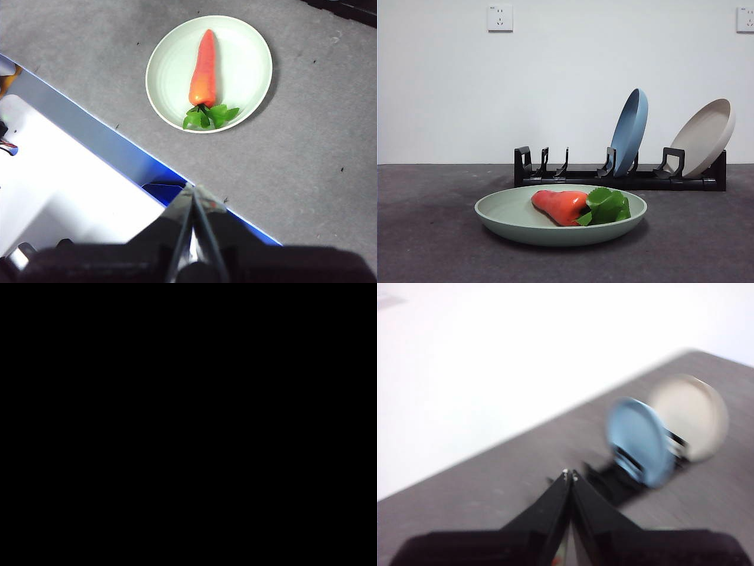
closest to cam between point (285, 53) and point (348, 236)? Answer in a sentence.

Of point (285, 53) and point (348, 236), nearest the camera position is point (348, 236).

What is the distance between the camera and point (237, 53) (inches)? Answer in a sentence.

The picture puts point (237, 53) at a depth of 17.0 inches.

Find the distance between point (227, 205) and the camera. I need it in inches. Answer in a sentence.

Relative to the camera, point (227, 205) sits at a depth of 15.0 inches.

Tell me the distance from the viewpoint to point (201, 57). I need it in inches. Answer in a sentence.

The camera depth at point (201, 57) is 16.5 inches.

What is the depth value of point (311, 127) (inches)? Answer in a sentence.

The range from the camera to point (311, 127) is 14.9 inches.

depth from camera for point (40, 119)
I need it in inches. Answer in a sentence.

The camera depth at point (40, 119) is 21.4 inches.

